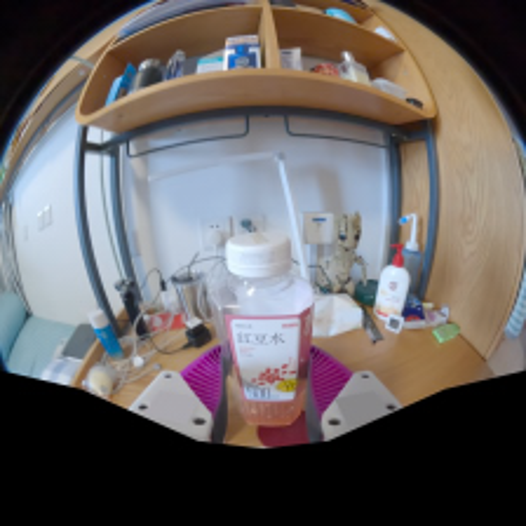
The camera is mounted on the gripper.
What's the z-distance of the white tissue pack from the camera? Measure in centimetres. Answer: 41.6 cm
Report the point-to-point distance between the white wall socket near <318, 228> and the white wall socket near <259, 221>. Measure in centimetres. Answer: 15.8 cm
